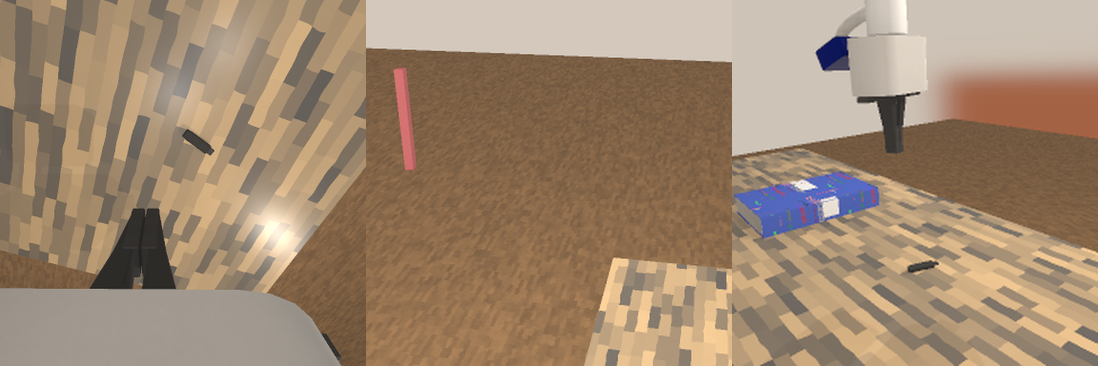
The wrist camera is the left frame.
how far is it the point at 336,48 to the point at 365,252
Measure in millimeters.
1620 millimeters.
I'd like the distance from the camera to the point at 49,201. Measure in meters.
0.287 meters.
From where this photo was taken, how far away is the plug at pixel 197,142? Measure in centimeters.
25.9 centimeters.
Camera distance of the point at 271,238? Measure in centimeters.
33.7 centimeters.
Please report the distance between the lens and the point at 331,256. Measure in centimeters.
144.2 centimeters.
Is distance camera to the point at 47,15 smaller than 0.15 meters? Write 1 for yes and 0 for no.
0
